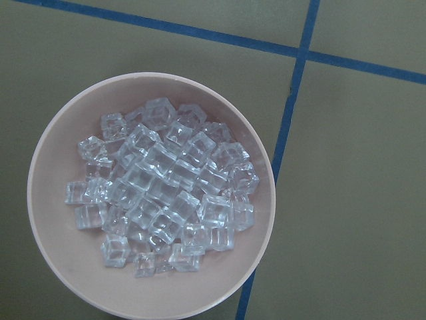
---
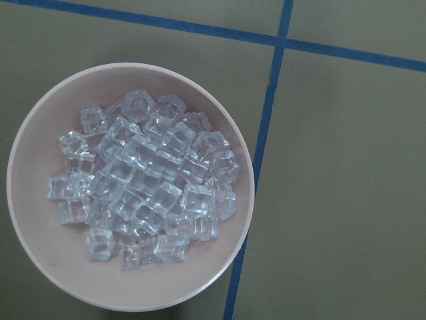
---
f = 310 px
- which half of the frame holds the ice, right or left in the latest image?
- Left.
